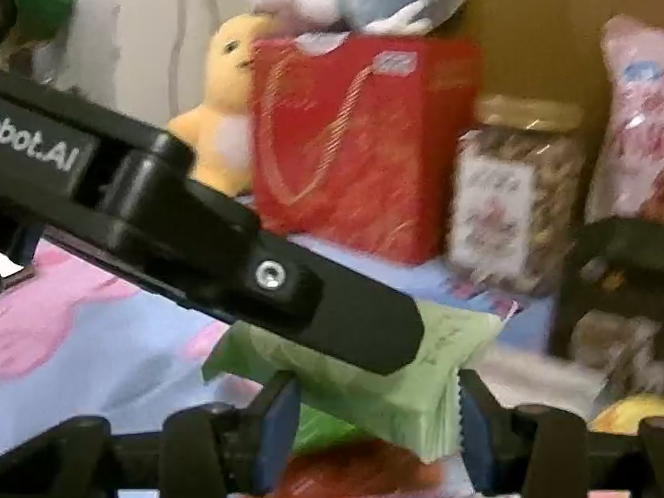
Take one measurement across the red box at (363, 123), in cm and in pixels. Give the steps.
Real span ≈ 18.6 cm
Opposite edges: (357, 249), (368, 36)
Span in pixels = sqrt((368 - 357)^2 + (249 - 36)^2) = 213 px
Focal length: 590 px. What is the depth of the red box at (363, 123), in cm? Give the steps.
Depth = focal length * real span / span in pixels = 590 * 18.6 / 213 = 51.5 cm
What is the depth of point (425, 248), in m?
0.508
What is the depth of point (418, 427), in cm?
12.5
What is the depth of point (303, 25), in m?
0.527
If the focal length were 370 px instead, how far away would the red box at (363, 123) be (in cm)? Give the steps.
Depth = focal length * real span / span in pixels = 370 * 18.6 / 213 = 32.3 cm
